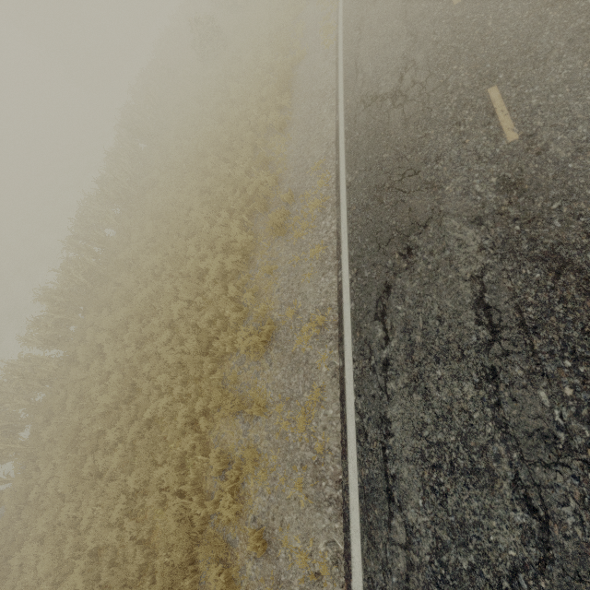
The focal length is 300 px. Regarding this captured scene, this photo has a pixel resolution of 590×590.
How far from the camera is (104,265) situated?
1413cm

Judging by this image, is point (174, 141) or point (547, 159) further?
point (174, 141)

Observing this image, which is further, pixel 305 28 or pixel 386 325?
pixel 305 28

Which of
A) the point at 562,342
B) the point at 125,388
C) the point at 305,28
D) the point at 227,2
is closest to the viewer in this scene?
the point at 562,342

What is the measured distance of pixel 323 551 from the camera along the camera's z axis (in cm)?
488

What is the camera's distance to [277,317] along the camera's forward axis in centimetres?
754

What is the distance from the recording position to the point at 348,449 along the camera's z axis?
5188 millimetres

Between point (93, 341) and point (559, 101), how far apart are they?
15397 mm

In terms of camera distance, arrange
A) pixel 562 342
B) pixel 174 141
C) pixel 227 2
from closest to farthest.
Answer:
pixel 562 342, pixel 174 141, pixel 227 2

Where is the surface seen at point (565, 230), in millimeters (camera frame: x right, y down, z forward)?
(4274, -1012, 4660)

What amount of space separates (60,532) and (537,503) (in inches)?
457

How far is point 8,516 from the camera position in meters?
10.9

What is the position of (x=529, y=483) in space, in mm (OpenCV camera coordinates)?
(2984, 2398, 3752)

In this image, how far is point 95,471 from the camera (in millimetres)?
8875

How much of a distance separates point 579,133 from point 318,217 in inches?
211

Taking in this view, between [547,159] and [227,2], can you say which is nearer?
[547,159]

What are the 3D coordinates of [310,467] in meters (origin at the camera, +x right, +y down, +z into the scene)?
(0.29, 3.26, 5.57)

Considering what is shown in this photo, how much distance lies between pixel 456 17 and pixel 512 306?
860 cm

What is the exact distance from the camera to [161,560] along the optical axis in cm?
623

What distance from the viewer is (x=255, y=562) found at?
540 centimetres

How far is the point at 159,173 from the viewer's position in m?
16.1

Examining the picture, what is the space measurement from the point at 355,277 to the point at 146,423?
7.34 m
